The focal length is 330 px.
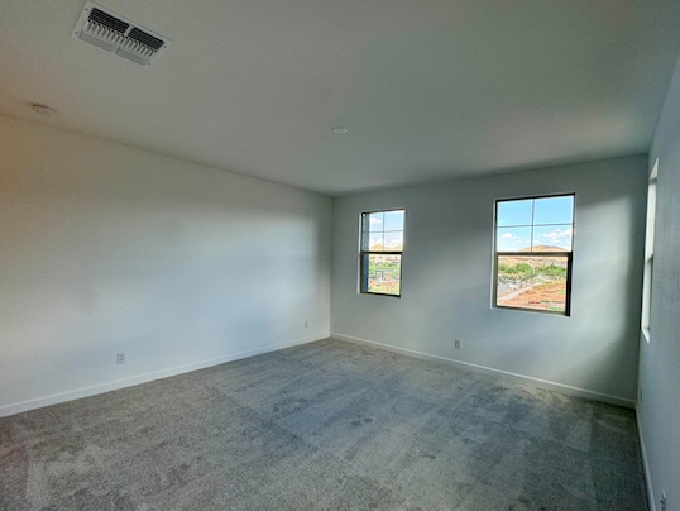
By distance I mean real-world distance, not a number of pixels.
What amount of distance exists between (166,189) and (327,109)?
224cm

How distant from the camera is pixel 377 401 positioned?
10.4 ft

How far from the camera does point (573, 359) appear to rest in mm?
3544

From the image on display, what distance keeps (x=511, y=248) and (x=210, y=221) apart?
12.2 ft

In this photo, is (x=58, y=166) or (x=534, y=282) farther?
(x=534, y=282)

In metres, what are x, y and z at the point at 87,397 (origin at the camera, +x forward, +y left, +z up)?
(2.99, 2.43, -1.38)

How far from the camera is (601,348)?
11.2ft

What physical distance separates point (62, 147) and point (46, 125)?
0.64 ft

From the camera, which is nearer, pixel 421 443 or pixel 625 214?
pixel 421 443

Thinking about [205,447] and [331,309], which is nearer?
[205,447]

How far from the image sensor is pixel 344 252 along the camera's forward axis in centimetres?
566

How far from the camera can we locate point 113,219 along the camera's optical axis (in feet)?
10.7

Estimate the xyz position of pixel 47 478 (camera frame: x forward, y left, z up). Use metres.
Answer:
(1.89, 1.81, -1.38)

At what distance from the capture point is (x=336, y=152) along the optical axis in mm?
3463

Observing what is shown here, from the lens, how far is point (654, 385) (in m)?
2.13

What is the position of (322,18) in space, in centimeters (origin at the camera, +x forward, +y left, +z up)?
(157, 8, 110)

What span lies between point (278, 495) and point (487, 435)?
1.73 meters

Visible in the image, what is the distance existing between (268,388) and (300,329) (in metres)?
1.91

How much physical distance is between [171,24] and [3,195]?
235cm

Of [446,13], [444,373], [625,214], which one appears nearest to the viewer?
[446,13]

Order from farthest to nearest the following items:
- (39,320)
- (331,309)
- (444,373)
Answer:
(331,309) → (444,373) → (39,320)

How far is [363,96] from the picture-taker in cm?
230

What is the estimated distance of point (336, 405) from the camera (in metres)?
3.05
